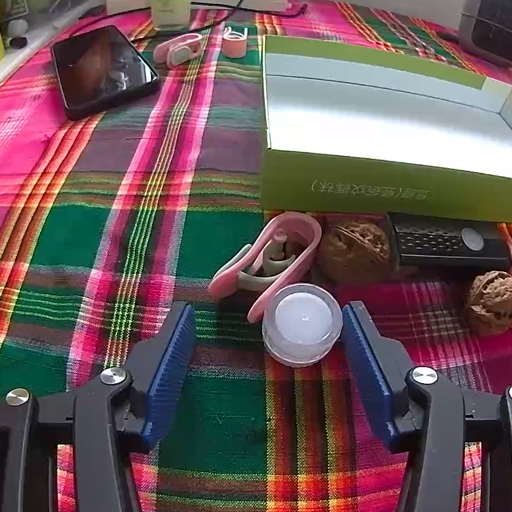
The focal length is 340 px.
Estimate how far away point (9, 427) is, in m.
0.05
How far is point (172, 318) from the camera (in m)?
0.10
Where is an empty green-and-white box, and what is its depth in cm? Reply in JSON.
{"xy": [423, 189], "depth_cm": 15.0}
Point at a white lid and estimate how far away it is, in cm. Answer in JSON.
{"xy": [302, 324], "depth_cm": 11.1}
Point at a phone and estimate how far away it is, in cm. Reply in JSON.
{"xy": [102, 71], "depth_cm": 23.2}
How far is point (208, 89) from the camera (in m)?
0.23
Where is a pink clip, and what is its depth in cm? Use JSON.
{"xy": [285, 251], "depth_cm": 13.6}
